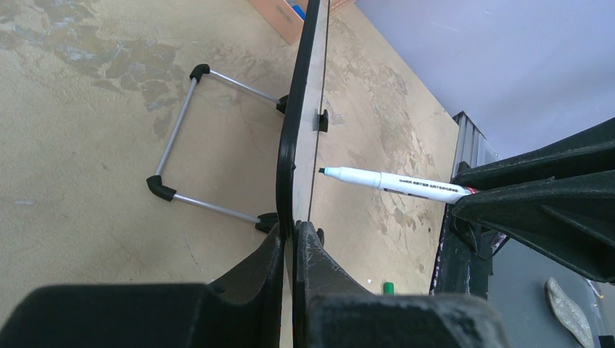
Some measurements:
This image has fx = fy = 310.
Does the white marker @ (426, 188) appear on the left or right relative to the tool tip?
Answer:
Right.
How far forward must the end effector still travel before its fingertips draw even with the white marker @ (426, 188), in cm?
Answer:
2 centimetres.
